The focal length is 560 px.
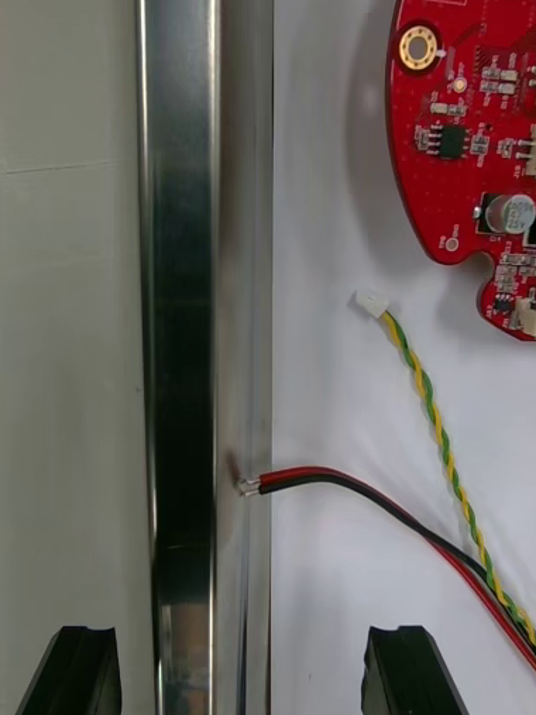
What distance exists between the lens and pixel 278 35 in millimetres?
98

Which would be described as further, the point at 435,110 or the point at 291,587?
the point at 291,587

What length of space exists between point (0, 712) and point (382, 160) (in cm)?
16.3

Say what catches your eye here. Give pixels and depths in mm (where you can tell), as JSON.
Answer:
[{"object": "circuit board", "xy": [511, 136], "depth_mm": 94}, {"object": "yellow-green cable", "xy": [432, 416]}]

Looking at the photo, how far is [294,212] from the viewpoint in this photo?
0.351ft

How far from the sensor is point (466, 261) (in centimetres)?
11.1

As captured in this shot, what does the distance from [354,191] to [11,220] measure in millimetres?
66

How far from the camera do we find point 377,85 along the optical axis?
102 mm

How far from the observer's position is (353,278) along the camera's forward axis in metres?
0.111

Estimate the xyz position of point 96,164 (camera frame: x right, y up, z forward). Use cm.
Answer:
(-3.2, 3.6, 10.4)

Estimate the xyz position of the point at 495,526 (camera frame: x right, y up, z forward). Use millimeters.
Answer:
(52, -39, 127)

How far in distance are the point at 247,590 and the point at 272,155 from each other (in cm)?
8.9

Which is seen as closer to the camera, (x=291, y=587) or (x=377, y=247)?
(x=377, y=247)

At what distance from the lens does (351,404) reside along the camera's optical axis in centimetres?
11.8

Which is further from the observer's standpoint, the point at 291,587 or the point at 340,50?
the point at 291,587

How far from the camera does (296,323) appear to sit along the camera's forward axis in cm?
11.3

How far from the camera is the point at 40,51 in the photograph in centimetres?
9.9

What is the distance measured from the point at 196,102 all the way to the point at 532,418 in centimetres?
9.3
